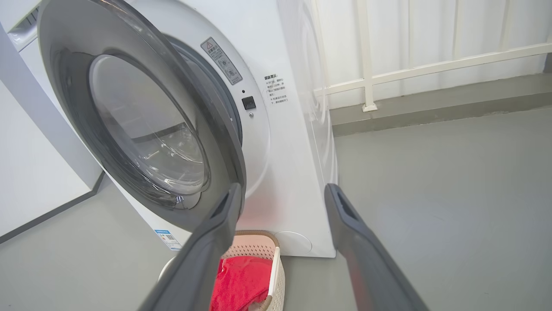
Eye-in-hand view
Measured from the camera, the surface at (44, 114) is 43.6 inches away.
The photo places the surface at (83, 197) at a depth of 50.3 inches.
The distance from the camera to the surface at (333, 96) is 41.2 inches.
Looking at the surface at (269, 38) and the surface at (48, 255), the camera sits closer to the surface at (269, 38).
The photo places the surface at (434, 147) at a depth of 31.0 inches.
